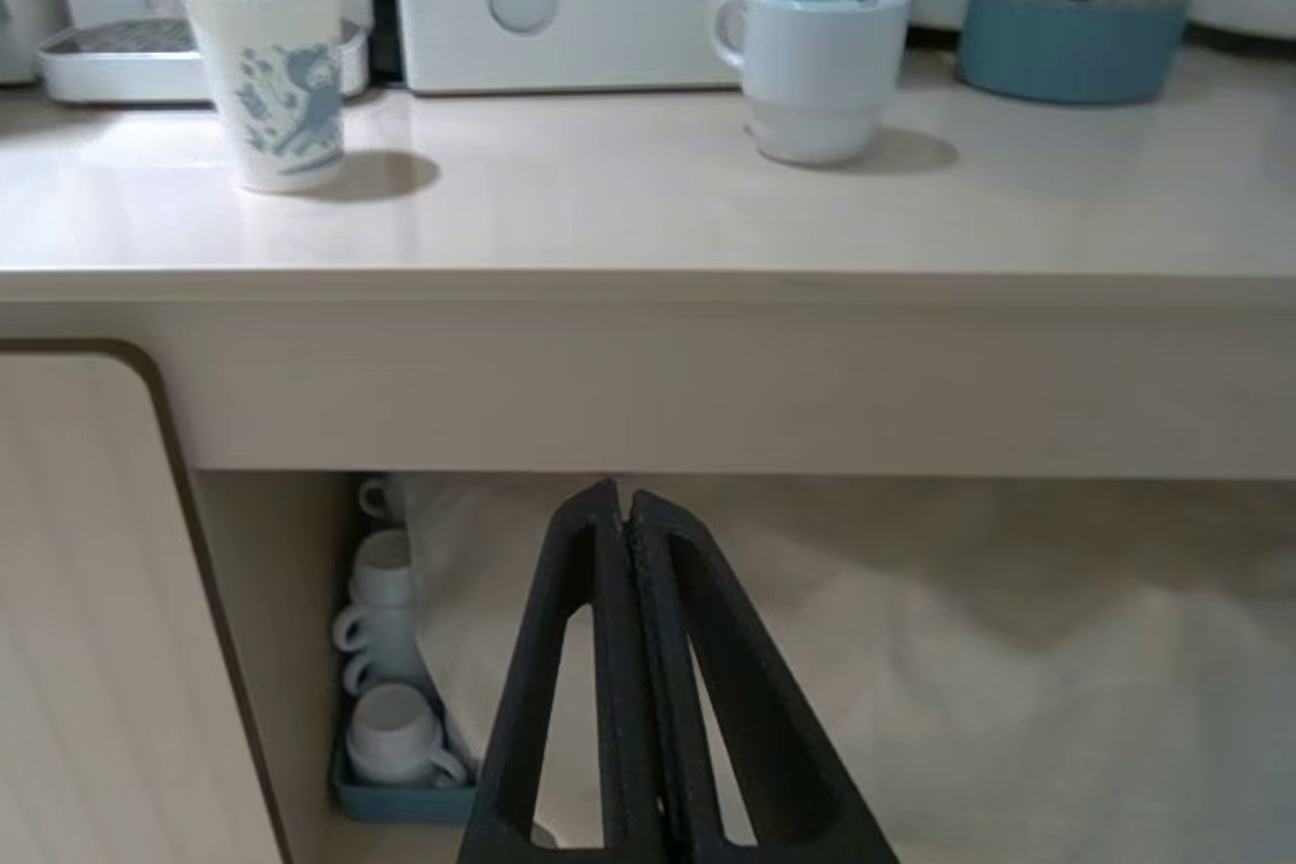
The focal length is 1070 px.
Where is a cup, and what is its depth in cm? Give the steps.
Location: (820, 55)
Edge pixels: (737, 68), (899, 68)
Apparent size = 899 − 737 = 162 px
Actual size ≈ 7.8 cm
Depth = focal length × actual size / apparent size = 1070 × 7.8 / 162 = 51.5 cm
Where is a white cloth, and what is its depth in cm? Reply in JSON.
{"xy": [1113, 676], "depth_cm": 71.5}
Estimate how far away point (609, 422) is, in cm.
50.3
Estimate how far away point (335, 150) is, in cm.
52.5
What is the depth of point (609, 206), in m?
0.502
